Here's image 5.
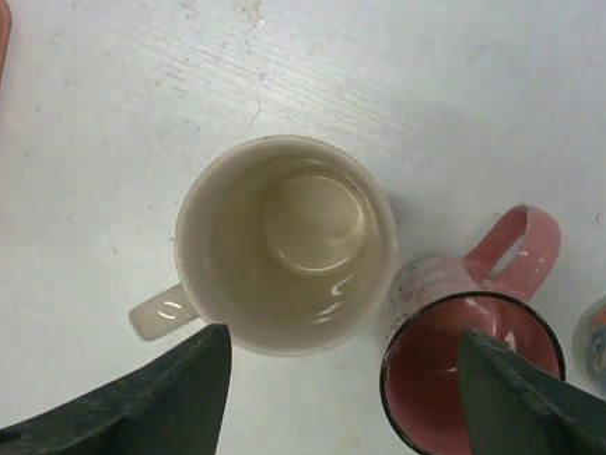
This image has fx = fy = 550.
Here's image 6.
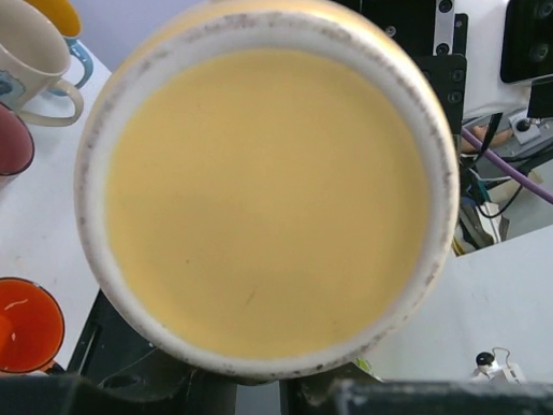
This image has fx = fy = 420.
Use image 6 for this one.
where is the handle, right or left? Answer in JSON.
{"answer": "left"}

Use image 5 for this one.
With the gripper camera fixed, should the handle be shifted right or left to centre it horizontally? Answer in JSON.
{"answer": "left"}

